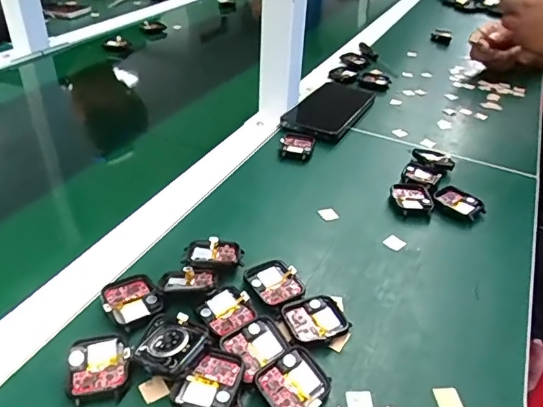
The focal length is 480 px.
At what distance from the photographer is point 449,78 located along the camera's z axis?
0.805 metres

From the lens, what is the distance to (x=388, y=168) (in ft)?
1.844

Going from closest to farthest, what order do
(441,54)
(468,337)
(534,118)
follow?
(468,337) < (534,118) < (441,54)

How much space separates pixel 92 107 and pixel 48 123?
1.915 feet

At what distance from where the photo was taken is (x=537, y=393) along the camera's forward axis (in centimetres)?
90.8

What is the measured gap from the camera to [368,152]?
1.907 ft

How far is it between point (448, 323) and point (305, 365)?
0.131 metres

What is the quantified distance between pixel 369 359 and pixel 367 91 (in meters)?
0.471

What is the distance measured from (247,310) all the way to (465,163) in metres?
0.351

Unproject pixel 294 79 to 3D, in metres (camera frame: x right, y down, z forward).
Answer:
(0.029, -0.155, 0.601)

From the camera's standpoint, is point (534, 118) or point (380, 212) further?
point (534, 118)

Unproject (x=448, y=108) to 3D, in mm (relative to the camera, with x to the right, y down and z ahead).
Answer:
(256, -137, 693)

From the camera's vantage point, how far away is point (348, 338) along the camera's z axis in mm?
344

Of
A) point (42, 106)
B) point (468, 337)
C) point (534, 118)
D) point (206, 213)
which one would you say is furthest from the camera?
point (42, 106)

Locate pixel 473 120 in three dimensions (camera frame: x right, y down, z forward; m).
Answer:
(0.284, -0.116, 0.672)

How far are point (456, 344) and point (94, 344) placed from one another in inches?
10.04

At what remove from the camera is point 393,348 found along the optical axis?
0.340 m

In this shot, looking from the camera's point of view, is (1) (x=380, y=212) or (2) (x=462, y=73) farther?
(2) (x=462, y=73)

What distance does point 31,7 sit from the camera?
73.2cm

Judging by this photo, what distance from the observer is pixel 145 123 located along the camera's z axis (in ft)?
4.888

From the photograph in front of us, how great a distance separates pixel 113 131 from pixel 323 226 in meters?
1.143

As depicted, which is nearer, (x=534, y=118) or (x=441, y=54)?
(x=534, y=118)

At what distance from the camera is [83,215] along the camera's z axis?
961 mm
